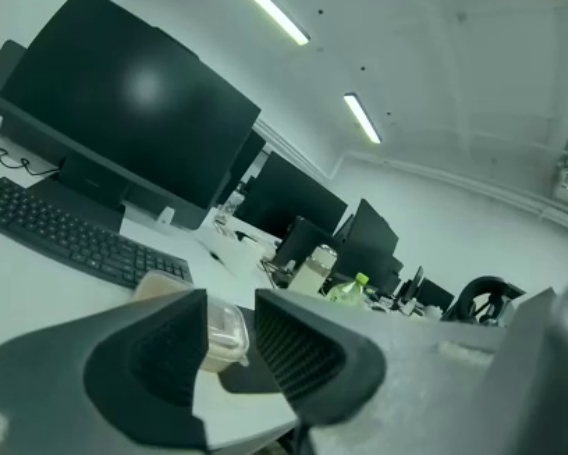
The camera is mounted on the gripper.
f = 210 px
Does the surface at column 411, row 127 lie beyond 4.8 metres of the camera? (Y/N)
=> N
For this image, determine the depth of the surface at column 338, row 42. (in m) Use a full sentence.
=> From the viewpoint of this photo, the surface at column 338, row 42 is 2.07 metres away.
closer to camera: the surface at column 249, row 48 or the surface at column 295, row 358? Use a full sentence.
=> Between the surface at column 249, row 48 and the surface at column 295, row 358, the one more in the foreground is the surface at column 295, row 358.
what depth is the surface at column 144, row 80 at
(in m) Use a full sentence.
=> Measured from the camera, the surface at column 144, row 80 is 0.29 metres away.
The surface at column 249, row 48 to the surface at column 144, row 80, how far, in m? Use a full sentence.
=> The surface at column 249, row 48 and the surface at column 144, row 80 are 3.11 metres apart.
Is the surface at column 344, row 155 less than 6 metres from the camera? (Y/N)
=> Y
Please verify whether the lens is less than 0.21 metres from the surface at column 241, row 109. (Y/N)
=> N
